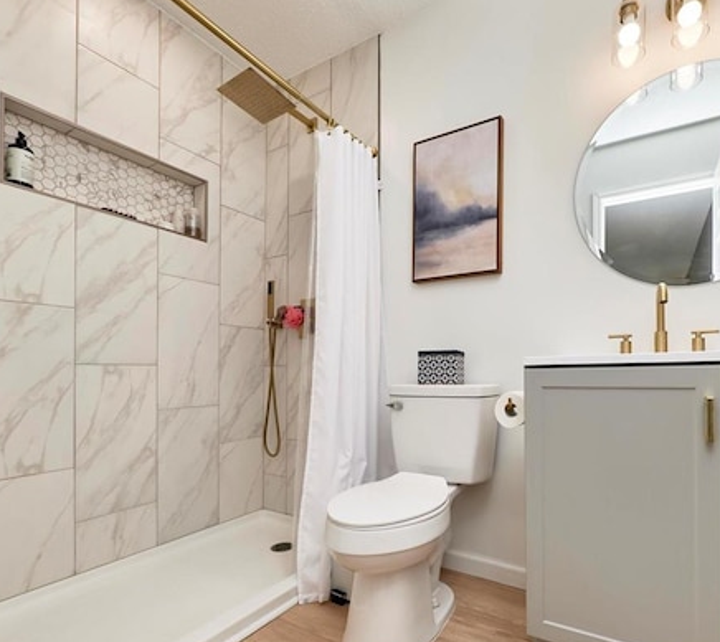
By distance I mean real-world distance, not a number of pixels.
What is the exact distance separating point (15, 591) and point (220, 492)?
0.79m

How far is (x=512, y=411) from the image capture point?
4.29 feet

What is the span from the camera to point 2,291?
1618 mm

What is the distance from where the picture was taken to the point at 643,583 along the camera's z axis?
2.74 feet

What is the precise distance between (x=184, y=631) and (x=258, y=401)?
1.19m

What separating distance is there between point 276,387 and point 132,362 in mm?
687

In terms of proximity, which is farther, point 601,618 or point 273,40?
point 273,40

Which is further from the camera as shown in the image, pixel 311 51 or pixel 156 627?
pixel 311 51

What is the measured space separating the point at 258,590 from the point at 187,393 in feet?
3.12

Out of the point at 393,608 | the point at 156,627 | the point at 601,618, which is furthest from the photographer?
the point at 156,627

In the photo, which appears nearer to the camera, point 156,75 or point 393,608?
point 393,608

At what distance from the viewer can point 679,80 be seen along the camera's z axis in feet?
4.42

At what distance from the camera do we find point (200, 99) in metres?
2.27

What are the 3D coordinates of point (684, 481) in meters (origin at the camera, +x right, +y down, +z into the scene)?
(0.74, 0.36, 0.81)

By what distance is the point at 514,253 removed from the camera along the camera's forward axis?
162 cm

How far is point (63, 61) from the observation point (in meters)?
1.85

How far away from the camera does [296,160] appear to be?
241 centimetres

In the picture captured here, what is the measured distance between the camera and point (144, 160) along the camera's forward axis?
208 cm

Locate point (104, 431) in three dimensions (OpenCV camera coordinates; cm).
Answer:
(-100, 47, 180)

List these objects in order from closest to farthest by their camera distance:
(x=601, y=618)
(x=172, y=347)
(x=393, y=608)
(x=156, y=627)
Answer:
(x=601, y=618) < (x=393, y=608) < (x=156, y=627) < (x=172, y=347)

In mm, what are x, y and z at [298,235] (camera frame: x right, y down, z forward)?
(-302, -434, 2365)

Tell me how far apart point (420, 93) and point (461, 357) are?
1.23 meters

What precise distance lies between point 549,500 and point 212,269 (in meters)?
1.86
